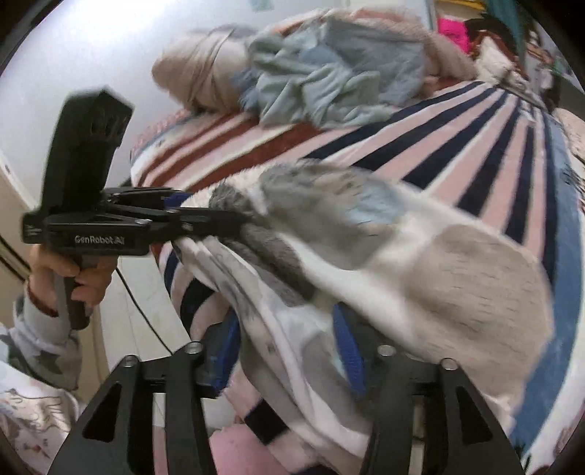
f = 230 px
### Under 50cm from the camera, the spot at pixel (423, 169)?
Yep.

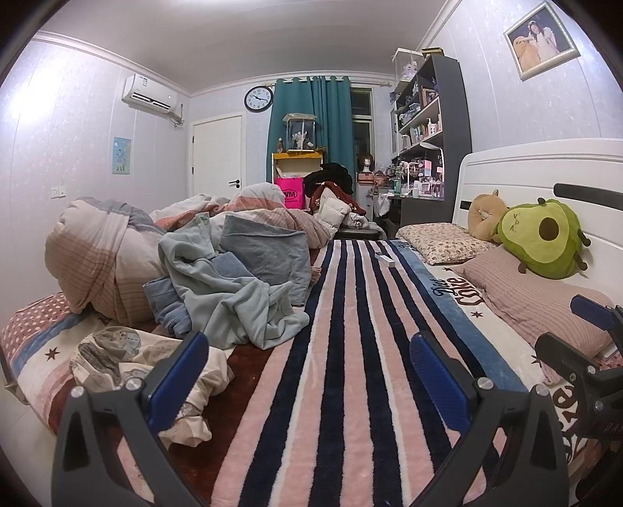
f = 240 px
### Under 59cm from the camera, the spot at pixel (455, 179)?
Nope.

